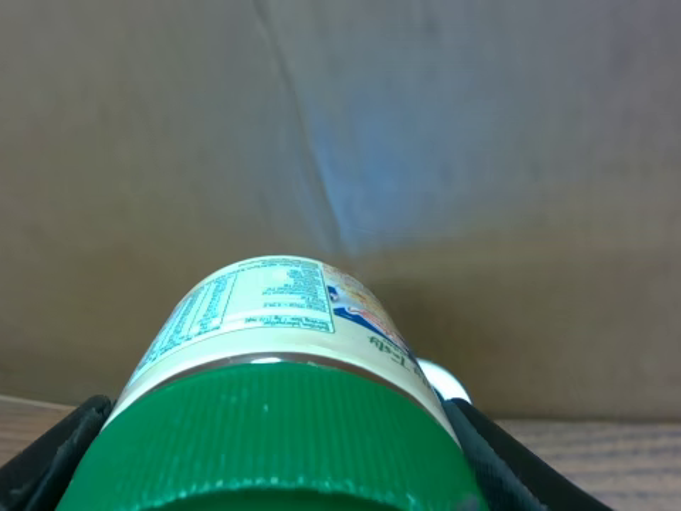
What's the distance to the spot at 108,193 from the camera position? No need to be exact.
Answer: The distance between the camera and the spot at 108,193 comes out to 20 centimetres.
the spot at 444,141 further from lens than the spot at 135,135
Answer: no
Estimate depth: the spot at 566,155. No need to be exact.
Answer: From the lens, the spot at 566,155 is about 15 centimetres away.
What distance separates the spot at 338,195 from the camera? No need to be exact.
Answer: As far as I can tell, the spot at 338,195 is 18 centimetres from the camera.
